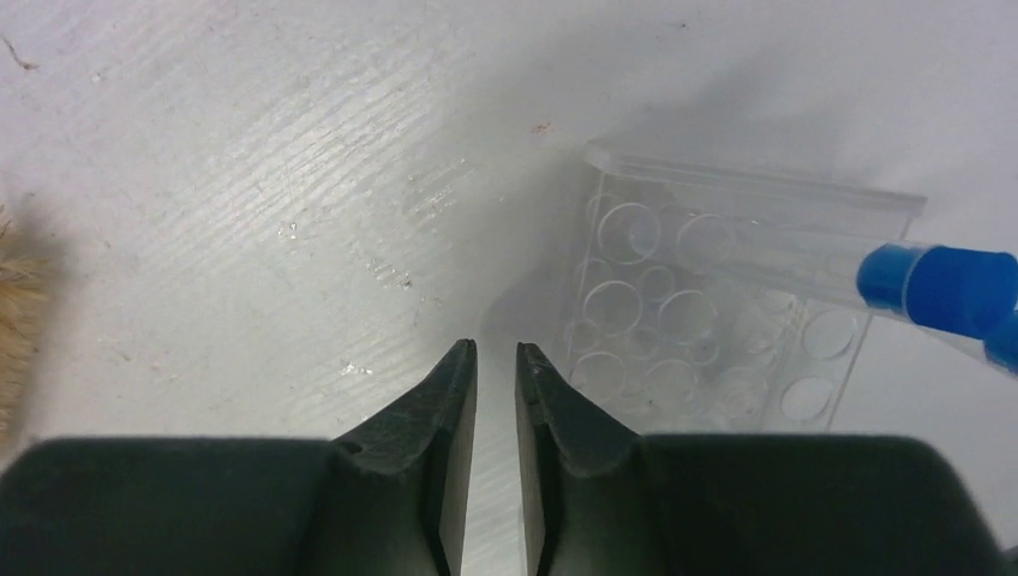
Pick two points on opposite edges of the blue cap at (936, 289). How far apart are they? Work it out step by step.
Physical size ≈ 1.3 cm
Edge pixels: (932, 326), (942, 246)
Apparent size = √((942 - 932)² + (326 - 246)²) = 81 px
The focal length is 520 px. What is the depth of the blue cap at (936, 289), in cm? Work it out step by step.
Depth = focal length × physical size / apparent size = 520 × 1.3 / 81 = 8.3 cm
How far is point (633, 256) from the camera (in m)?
0.159
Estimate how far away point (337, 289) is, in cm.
15.8
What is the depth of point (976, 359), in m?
0.173
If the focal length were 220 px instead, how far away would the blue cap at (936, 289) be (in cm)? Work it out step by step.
Depth = focal length × physical size / apparent size = 220 × 1.3 / 81 = 3.5 cm
